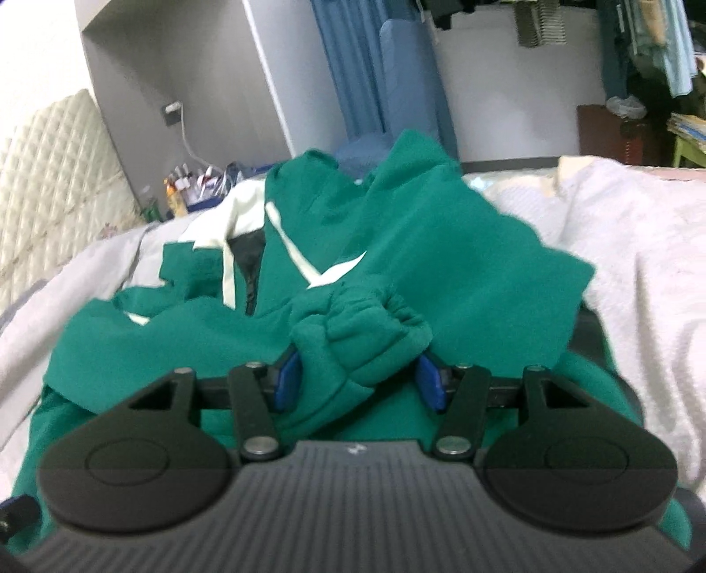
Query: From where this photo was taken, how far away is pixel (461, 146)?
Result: 2.00 m.
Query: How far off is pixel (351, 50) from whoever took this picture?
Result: 1.70 m.
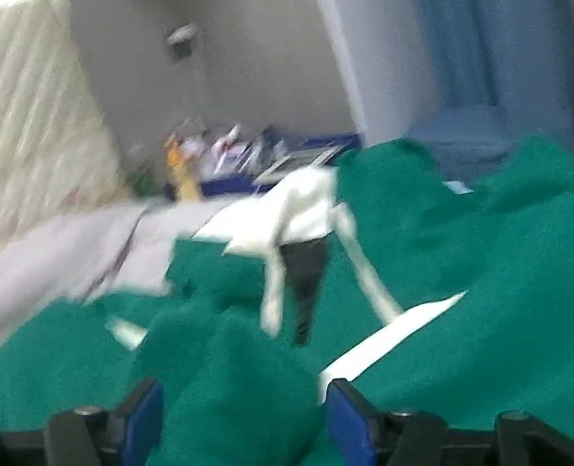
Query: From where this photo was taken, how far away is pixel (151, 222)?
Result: 0.71 m.
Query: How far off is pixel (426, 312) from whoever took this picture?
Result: 0.33 m.
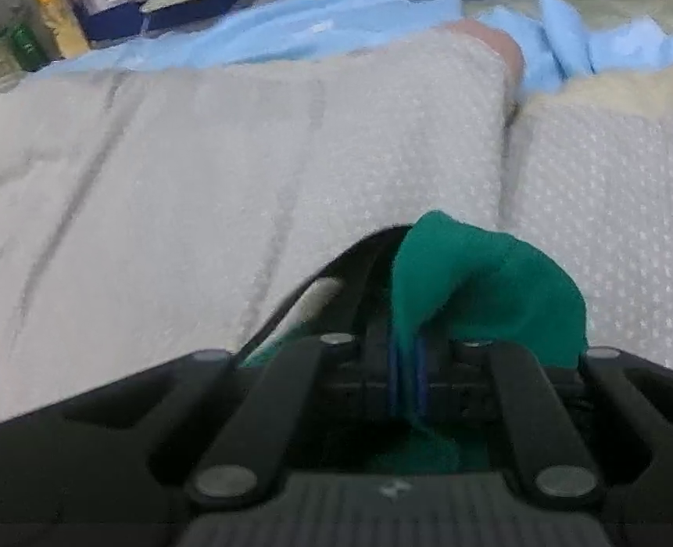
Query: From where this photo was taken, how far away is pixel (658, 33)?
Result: 0.28 m.
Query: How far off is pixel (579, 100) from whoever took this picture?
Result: 0.24 m.
